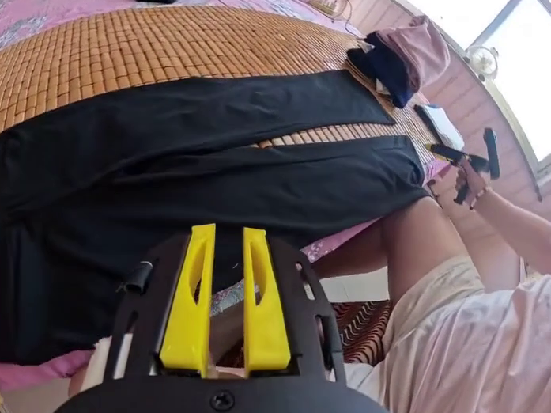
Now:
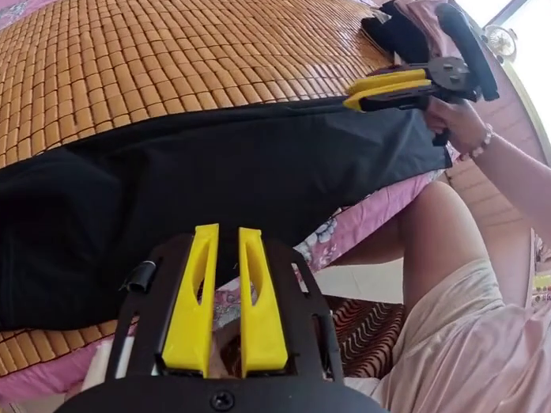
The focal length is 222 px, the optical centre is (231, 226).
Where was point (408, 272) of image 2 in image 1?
[392, 272]
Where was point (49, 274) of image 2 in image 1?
[70, 252]
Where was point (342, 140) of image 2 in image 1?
[325, 154]
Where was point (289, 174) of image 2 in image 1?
[280, 179]
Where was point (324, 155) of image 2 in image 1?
[310, 166]
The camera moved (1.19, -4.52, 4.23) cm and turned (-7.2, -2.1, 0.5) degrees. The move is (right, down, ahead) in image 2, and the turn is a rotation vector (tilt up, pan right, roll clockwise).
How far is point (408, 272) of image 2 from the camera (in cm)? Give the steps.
In image 1: (392, 272)
Lens distortion: too large to triangulate
Depth by eye: about 35.4 cm
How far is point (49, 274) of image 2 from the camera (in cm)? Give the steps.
In image 1: (70, 252)
Lens distortion: too large to triangulate
Depth by eye: about 18.0 cm
